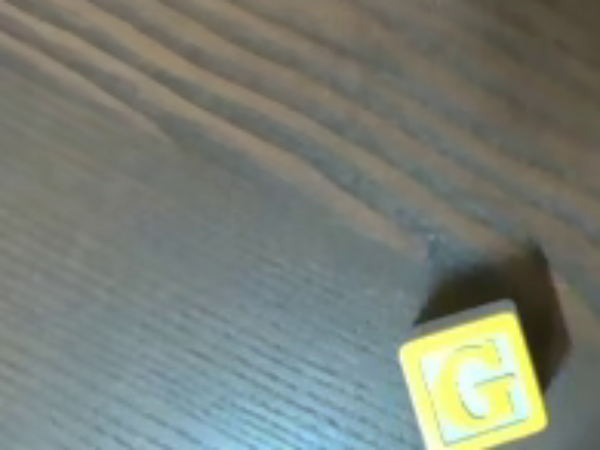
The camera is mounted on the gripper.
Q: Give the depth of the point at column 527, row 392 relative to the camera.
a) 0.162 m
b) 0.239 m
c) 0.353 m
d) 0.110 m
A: b
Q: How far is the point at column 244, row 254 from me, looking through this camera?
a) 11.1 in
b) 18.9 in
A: a
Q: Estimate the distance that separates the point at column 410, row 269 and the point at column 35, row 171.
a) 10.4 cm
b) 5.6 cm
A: a
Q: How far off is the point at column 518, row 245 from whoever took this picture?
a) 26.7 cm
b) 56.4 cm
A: a
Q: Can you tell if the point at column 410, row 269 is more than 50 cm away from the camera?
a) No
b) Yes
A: a
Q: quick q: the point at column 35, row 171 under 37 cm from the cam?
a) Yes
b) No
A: a
